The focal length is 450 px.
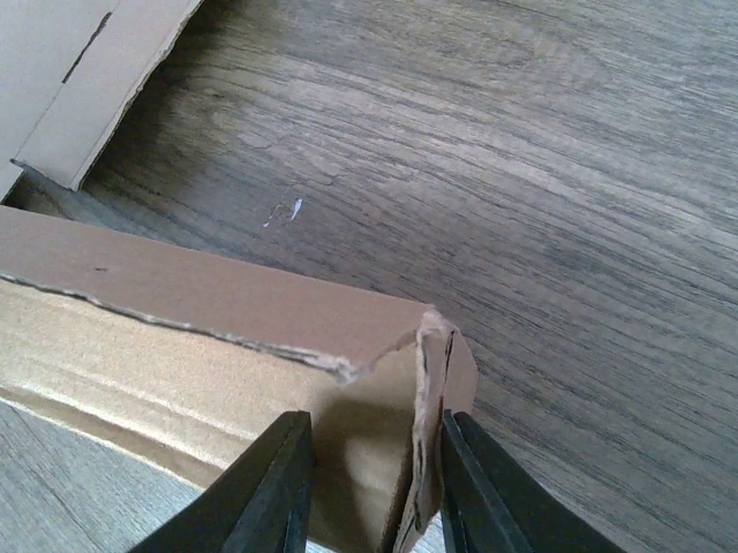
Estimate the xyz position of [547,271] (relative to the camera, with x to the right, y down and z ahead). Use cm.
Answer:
(7.3, -0.2, 18.1)

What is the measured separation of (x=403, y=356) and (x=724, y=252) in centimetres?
14.8

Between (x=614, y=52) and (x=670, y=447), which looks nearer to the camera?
(x=670, y=447)

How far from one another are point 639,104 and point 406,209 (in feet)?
0.354

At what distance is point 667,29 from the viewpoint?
0.638 feet

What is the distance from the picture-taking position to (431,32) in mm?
229

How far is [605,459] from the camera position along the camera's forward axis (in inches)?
6.20

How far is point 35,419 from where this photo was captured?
9.11 inches

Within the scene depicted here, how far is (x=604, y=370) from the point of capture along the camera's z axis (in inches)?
6.50

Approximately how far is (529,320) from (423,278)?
0.153ft

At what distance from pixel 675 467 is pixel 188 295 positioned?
0.165 meters

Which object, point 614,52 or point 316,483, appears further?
point 614,52

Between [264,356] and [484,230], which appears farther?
[484,230]

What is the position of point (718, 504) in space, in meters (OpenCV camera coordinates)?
(0.115, 0.074, 0.145)

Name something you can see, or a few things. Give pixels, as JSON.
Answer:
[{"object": "box", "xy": [173, 334]}]

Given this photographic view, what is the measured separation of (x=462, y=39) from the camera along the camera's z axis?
0.223 meters

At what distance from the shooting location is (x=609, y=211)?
0.592 ft

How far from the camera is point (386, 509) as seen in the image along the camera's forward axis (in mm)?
86
